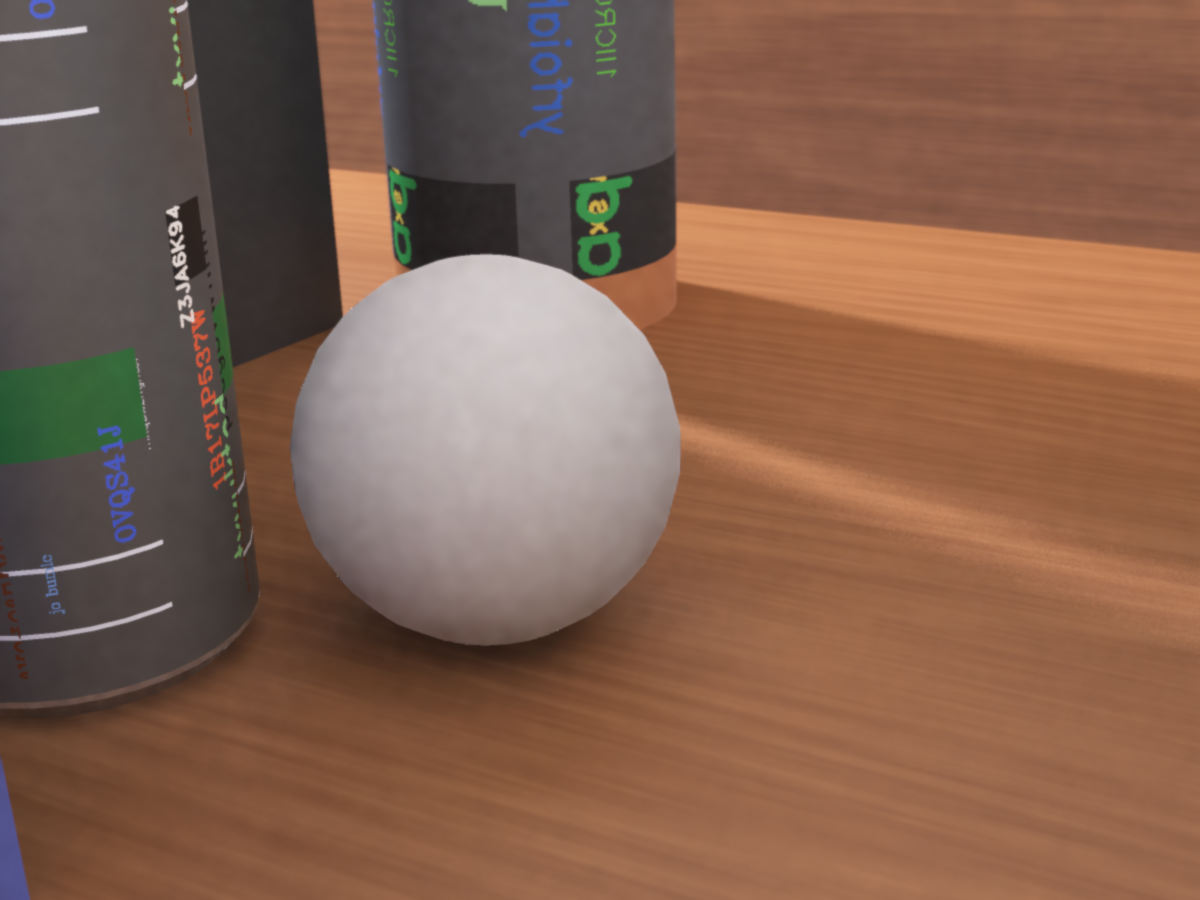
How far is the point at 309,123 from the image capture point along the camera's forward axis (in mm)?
361

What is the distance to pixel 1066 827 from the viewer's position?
0.627 feet

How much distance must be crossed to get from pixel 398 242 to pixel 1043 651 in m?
0.199

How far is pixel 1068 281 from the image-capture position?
39.9cm

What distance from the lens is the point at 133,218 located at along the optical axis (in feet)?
0.656

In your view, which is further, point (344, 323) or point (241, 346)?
point (241, 346)

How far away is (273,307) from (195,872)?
0.195m

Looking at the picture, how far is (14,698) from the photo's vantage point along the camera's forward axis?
21.5 cm

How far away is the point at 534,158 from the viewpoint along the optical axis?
13.64 inches

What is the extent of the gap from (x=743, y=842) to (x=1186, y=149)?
44.6cm

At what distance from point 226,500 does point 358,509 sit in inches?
1.05

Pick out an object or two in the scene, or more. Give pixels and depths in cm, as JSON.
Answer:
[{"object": "ball", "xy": [485, 450], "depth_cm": 20.4}]

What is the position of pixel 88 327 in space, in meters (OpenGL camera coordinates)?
(-0.065, 0.015, -0.199)

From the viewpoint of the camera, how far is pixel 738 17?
623 millimetres

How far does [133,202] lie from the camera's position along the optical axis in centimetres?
19.9

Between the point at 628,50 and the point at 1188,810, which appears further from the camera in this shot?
the point at 628,50

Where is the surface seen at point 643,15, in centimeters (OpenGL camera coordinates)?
(1.0, 9.6, -34.7)

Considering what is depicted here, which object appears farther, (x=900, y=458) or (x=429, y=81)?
(x=429, y=81)
